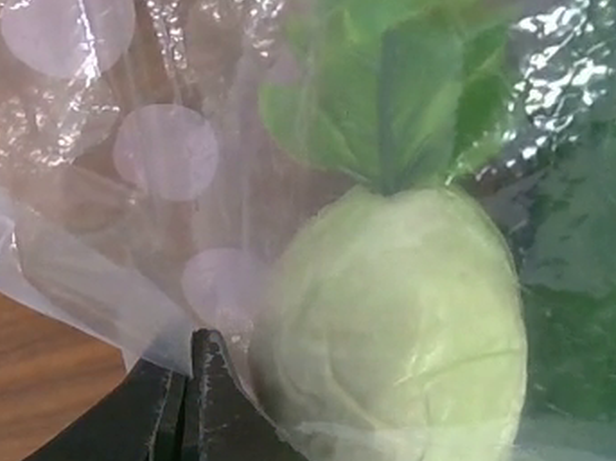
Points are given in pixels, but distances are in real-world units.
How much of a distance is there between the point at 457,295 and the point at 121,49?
2.96 inches

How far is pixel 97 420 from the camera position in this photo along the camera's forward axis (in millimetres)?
92

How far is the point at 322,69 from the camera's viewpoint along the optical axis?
0.372ft

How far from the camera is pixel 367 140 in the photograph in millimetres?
115

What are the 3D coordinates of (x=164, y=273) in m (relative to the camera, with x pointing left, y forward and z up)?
(0.029, 0.139, -0.009)

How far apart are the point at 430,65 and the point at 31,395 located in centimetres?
16.9

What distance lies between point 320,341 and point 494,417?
0.029 metres

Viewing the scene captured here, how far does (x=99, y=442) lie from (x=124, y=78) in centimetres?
7.3

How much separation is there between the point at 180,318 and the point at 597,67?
0.288 ft

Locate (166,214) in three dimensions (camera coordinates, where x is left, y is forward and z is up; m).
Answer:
(0.028, 0.135, 0.003)

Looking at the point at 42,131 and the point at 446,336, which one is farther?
the point at 42,131

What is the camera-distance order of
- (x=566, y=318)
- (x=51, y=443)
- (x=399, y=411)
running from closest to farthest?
(x=51, y=443)
(x=399, y=411)
(x=566, y=318)

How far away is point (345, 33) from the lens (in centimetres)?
10.9

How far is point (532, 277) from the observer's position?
13.1cm

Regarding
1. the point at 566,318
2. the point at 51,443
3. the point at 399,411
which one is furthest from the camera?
the point at 566,318

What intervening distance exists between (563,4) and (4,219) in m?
0.115

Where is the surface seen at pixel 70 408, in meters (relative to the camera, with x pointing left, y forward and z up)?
(0.074, 0.213, -0.056)

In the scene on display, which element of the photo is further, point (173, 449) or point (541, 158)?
point (541, 158)

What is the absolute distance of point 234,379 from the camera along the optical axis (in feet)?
0.361

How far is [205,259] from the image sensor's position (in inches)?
5.30

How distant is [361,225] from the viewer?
0.117 m

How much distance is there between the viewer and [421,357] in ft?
0.363
